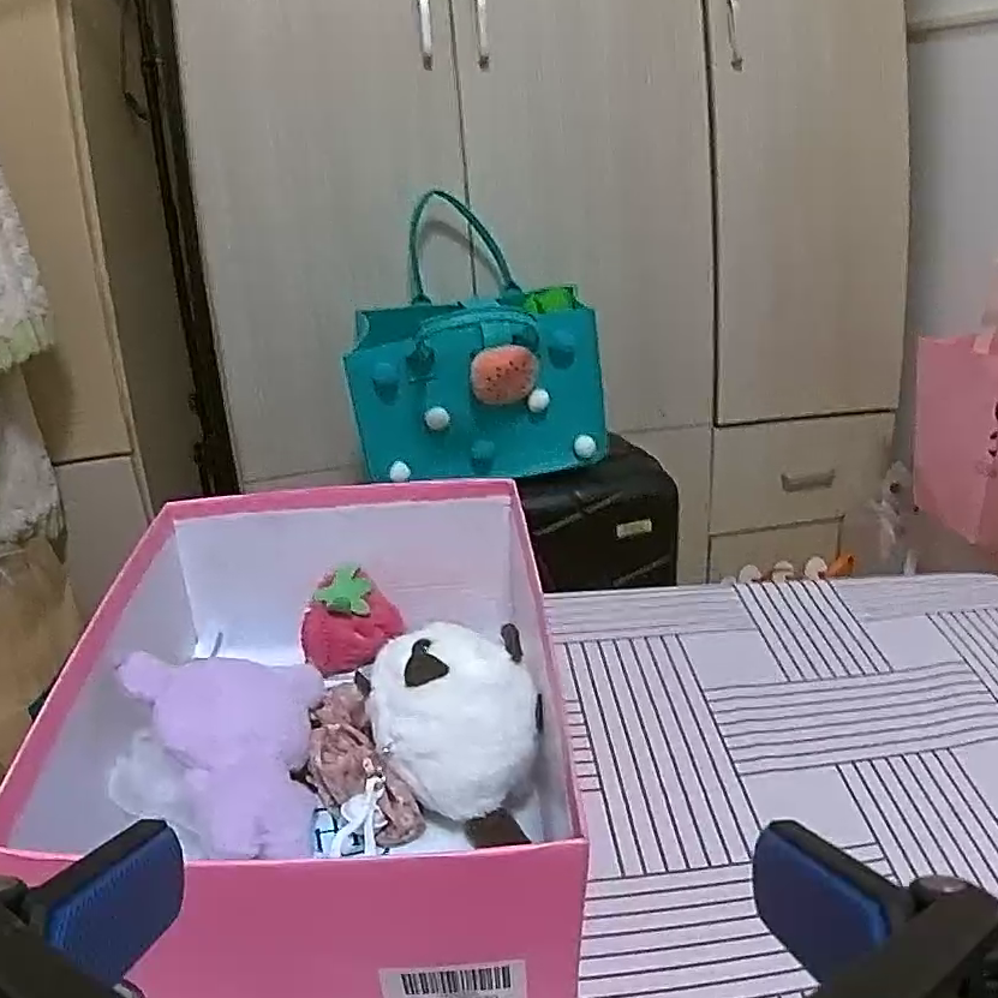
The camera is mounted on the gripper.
The round white plush at (x=458, y=737) is approximately 8.2 cm in width.
Weighing the purple plush at (x=231, y=721) against the pink box for camera distance, the nearer is the pink box.
The camera depth at the red strawberry plush at (x=351, y=619) is 47.6 cm.
